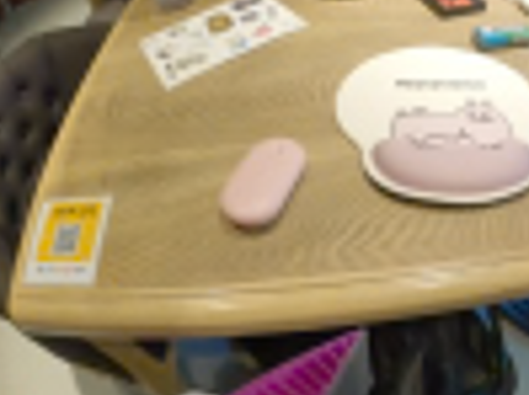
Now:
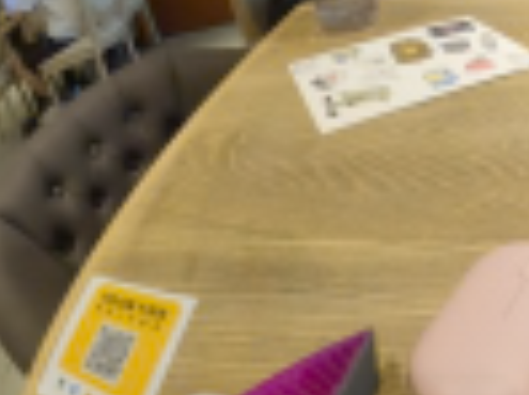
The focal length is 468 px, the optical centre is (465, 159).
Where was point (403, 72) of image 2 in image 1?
[214, 40]
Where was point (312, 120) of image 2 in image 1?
[160, 81]
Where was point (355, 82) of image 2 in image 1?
[184, 51]
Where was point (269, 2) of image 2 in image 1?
out of view
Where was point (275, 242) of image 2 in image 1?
[148, 156]
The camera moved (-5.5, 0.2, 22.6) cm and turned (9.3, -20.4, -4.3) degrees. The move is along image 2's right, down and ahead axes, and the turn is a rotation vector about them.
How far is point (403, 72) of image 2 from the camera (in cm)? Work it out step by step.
Match in image 1: (214, 40)
Lens distortion: too large to triangulate
Depth ≈ 42.3 cm
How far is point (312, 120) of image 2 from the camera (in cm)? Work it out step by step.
Match in image 1: (160, 81)
Lens distortion: too large to triangulate
Depth ≈ 36.5 cm
